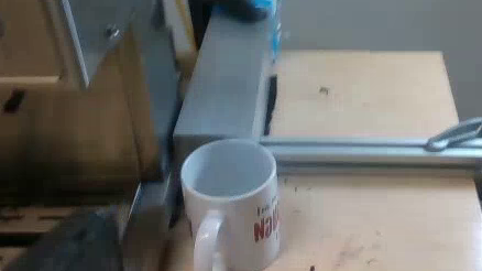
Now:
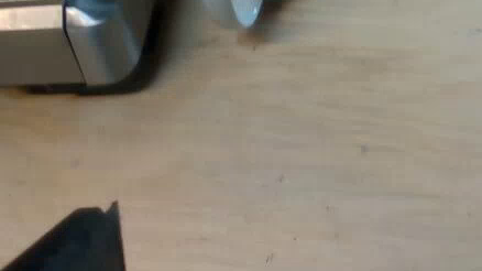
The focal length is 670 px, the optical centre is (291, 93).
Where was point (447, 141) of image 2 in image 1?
out of view
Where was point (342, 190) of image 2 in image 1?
out of view
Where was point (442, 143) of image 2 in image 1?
out of view
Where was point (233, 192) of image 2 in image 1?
out of view
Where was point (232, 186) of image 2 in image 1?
out of view
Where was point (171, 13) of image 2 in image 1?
out of view
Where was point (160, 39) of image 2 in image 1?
out of view
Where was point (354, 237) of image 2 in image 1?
out of view
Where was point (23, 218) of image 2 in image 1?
out of view
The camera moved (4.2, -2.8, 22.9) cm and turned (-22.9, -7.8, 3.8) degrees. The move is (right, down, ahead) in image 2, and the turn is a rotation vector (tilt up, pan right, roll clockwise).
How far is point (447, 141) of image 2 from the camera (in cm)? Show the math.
Same point in image 1: out of view, so can't triangulate
Estimated depth: about 30.3 cm
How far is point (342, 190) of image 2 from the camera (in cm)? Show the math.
Same point in image 1: out of view, so can't triangulate
Estimated depth: about 29.9 cm
